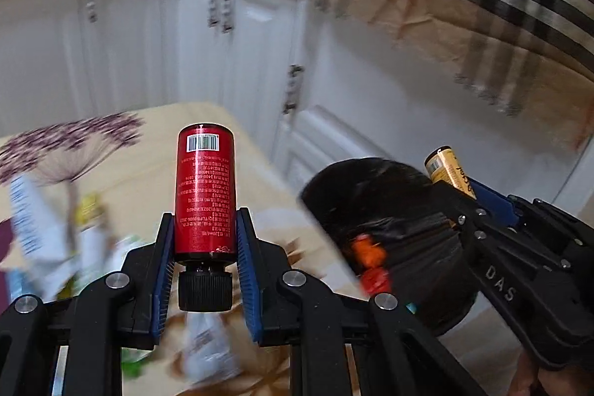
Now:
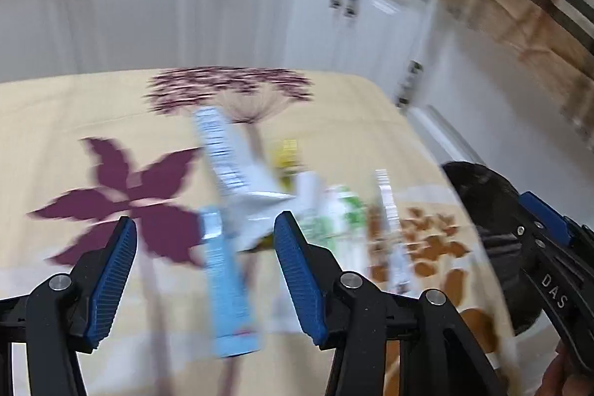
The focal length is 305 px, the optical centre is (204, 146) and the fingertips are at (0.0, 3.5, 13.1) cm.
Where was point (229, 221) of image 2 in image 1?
[34, 282]
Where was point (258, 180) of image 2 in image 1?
[49, 243]
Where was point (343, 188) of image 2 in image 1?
[132, 238]
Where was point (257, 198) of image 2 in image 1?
[46, 261]
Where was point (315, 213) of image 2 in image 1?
[99, 268]
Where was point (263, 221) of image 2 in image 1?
[57, 279]
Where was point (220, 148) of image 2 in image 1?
[21, 215]
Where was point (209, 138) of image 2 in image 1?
[15, 207]
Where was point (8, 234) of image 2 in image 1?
out of view
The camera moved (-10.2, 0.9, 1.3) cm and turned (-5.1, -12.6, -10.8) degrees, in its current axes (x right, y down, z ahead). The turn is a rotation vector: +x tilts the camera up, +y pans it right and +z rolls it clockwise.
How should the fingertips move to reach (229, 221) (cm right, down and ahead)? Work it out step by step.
Same point in image 1: (34, 282)
Lens distortion: too large to triangulate
Depth by eye ≈ 18.1 cm
Right of the camera ≈ 1.5 cm
Down from the camera ≈ 4.6 cm
From the fingertips = (right, down, depth) − fingertips = (1.5, 4.6, 18.1) − (0.0, 3.5, 13.1) = (1.5, 1.1, 5.0) cm
Would closing now pinch that exact spot? no
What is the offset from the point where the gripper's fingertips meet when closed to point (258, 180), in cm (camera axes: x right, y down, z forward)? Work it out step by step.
Same point in image 1: (49, 243)
Lens distortion: too large to triangulate
Depth by eye ≈ 18.3 cm
Right of the camera = (x − centre x) × depth ÷ focal length = (258 − 204) × 18.3 ÷ 305 = 3.2 cm
Down from the camera = (y − centre y) × depth ÷ focal length = (180 − 146) × 18.3 ÷ 305 = 2.0 cm
From the fingertips = (right, down, depth) − fingertips = (3.2, 2.0, 18.3) − (0.0, 3.5, 13.1) = (3.2, -1.5, 5.2) cm
Would closing now pinch that exact spot? no
